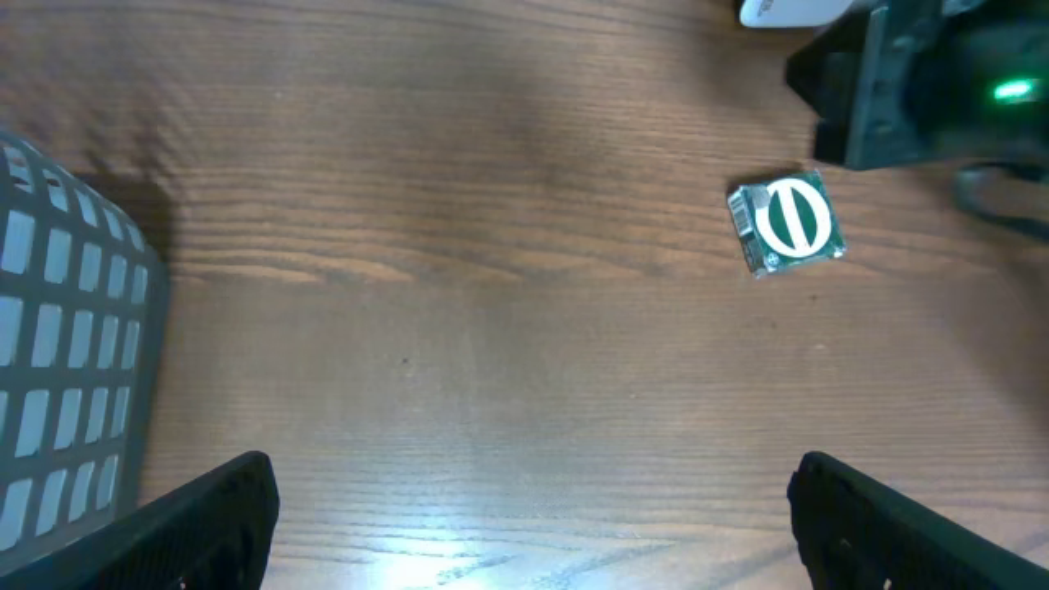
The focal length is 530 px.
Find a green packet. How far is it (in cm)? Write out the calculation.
Pixel: (784, 218)
Opposite edges: (738, 234), (832, 211)
Span in pixels = sqrt((832 - 738)^2 + (234 - 211)^2) = 97 px
True span ≈ 7.1 cm
Depth = focal length * true span / span in pixels = 530 * 7.1 / 97 = 38.8 cm
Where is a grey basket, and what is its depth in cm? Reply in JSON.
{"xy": [82, 269], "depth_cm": 24.8}
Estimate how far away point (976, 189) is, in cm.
41.9
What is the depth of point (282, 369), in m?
0.352
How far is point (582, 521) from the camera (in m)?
0.353
